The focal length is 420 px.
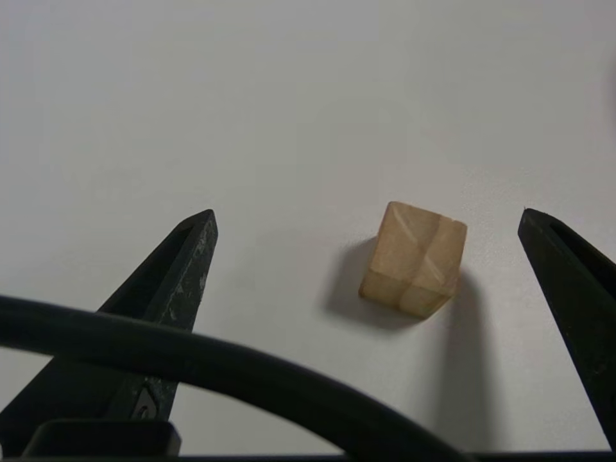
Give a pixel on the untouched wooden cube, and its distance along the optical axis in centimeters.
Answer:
[412,260], 11.8 centimeters

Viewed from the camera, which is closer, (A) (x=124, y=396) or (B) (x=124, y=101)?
(A) (x=124, y=396)

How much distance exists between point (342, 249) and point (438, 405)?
0.06m

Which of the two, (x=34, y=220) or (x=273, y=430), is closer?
(x=273, y=430)

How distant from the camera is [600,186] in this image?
16.2 cm

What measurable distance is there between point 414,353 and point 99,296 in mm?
108

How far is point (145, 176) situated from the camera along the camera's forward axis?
165mm

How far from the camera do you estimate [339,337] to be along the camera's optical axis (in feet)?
0.45

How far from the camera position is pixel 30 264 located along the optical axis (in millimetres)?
149

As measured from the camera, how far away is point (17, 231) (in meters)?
0.15

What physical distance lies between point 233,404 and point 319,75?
0.14 meters

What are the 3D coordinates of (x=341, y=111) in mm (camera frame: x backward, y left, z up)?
(-179, -15, 52)

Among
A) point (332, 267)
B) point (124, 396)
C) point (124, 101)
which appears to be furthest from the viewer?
point (124, 101)

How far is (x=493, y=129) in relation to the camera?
0.17m

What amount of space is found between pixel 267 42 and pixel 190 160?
0.07m

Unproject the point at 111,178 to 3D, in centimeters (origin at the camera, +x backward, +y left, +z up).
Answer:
(-16.5, 7.5, 2.0)

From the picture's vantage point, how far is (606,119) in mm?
177

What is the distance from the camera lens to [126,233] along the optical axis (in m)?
0.15
